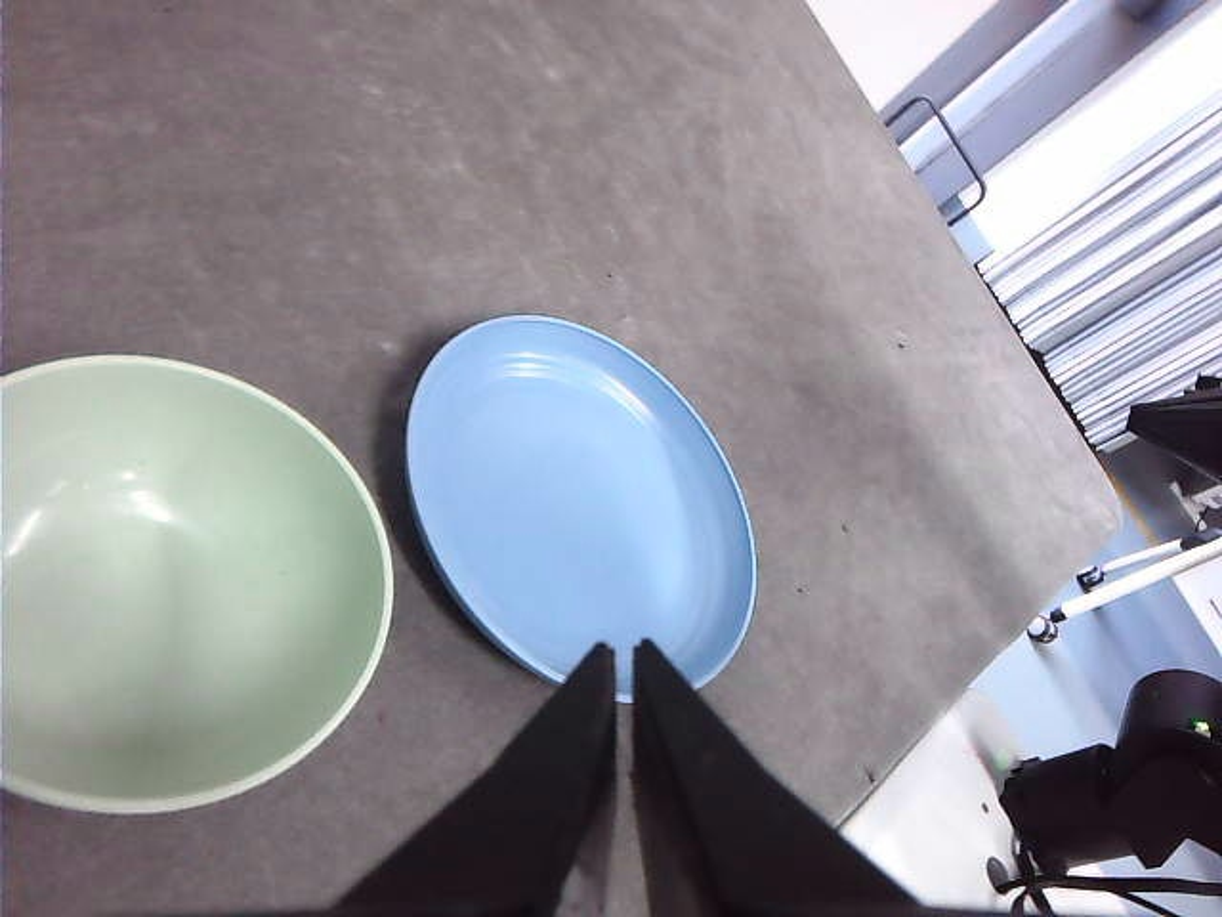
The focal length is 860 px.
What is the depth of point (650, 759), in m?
0.097
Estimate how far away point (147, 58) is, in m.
0.398
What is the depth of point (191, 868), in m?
0.266
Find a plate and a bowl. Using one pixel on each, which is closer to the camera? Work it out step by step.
Plate: at (575, 497), depth ≈ 42.6 cm
Bowl: at (163, 575), depth ≈ 29.6 cm
Comparison: 29.6 < 42.6
Closer: bowl
